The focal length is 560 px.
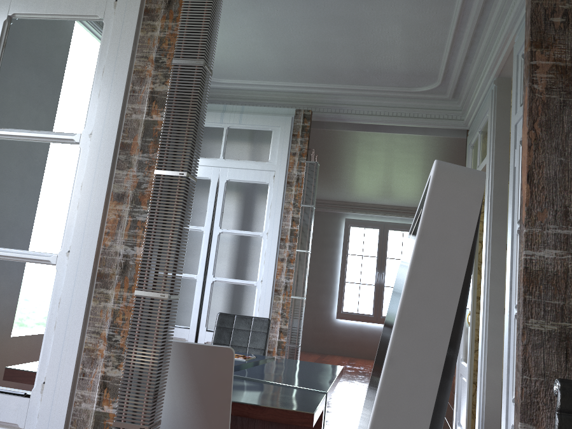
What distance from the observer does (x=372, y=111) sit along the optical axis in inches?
209

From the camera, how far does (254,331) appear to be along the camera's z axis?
4351mm

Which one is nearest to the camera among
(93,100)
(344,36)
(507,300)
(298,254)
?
(93,100)

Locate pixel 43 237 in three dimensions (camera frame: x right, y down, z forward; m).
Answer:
(-0.84, 0.08, 1.99)

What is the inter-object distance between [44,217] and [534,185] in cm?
162

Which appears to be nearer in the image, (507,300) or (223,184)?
(507,300)

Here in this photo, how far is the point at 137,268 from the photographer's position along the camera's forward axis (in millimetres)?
1874

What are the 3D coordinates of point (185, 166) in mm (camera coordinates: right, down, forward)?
(-334, -160, 1873)

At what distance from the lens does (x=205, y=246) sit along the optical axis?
5.11 m

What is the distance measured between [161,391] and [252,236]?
127 inches

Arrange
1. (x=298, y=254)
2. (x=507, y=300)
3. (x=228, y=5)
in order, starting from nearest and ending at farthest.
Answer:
(x=507, y=300), (x=228, y=5), (x=298, y=254)

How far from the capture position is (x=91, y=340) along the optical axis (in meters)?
1.87

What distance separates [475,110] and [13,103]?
372 centimetres

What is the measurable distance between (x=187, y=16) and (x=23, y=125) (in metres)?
0.73

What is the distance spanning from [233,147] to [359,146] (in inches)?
81.0

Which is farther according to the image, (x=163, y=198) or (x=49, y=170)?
(x=49, y=170)

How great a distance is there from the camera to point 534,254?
1.58 m

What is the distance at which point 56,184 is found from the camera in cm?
201

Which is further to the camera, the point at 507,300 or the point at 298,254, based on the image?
the point at 298,254

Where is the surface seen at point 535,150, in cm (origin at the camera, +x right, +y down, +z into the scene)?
(73, -19, 162)

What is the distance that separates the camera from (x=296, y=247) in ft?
16.2

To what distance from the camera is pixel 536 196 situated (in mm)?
1605

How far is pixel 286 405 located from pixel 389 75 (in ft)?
10.1
